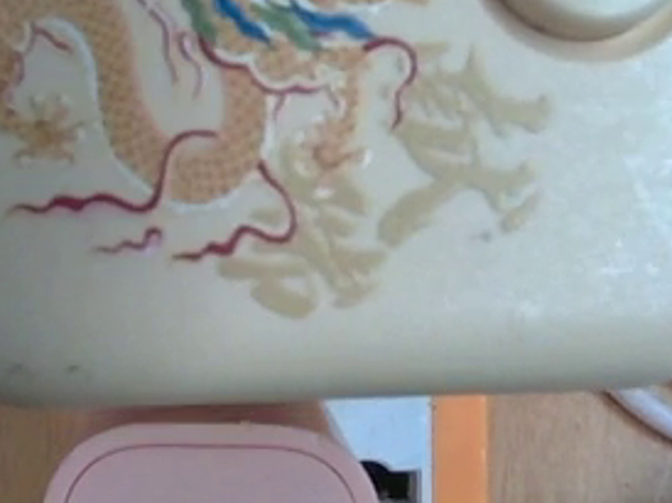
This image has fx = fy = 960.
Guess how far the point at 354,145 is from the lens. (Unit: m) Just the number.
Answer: 0.057
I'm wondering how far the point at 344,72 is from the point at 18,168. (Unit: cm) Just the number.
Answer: 2.0
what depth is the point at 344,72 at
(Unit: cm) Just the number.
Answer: 5.7
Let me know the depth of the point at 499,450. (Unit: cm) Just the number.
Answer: 26.0
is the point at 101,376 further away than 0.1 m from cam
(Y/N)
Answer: N
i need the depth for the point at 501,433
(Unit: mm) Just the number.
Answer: 261
